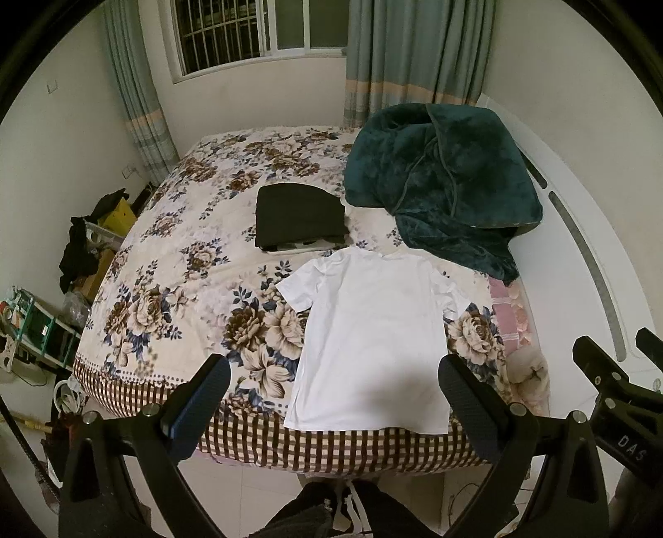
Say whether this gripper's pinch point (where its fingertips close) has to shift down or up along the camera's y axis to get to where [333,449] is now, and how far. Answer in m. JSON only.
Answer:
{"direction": "down", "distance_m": 0.410}

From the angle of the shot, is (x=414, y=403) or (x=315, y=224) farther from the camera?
(x=315, y=224)

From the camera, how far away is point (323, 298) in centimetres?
78.5

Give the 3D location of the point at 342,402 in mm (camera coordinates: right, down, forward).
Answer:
(8, 335, 616)

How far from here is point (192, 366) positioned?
2.116 feet

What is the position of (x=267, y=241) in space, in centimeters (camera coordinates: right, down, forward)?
(-23.7, -11.6, 81.0)

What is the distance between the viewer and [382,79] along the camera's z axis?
1.358 m

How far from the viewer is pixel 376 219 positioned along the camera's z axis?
1.024 m

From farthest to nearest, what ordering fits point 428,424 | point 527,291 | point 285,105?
point 285,105 > point 527,291 > point 428,424

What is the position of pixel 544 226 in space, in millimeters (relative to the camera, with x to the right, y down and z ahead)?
(773, -188, 708)

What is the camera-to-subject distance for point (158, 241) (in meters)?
0.914

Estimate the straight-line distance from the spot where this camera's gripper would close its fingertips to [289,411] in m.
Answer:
0.578

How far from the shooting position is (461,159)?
89.3cm

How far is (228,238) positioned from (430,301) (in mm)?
781

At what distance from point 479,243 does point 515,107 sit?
762 mm

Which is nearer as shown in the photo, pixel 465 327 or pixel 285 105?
pixel 465 327

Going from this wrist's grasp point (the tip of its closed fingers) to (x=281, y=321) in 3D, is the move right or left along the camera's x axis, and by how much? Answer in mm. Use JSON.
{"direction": "left", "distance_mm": 172}

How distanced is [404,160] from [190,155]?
137.5 cm

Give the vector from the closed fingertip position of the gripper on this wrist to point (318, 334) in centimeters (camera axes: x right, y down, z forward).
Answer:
(-6.1, 13.2, 58.8)

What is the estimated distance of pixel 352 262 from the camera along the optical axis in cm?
86.5

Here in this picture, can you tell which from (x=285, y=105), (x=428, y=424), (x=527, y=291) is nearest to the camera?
(x=428, y=424)

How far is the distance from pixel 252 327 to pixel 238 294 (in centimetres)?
13.2

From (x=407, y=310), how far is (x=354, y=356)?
0.228 m

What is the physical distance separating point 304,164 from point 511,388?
4.432 feet

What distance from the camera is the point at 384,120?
3.414 ft

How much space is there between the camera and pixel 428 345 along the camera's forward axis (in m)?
0.711

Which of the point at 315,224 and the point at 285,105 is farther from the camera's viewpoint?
the point at 285,105
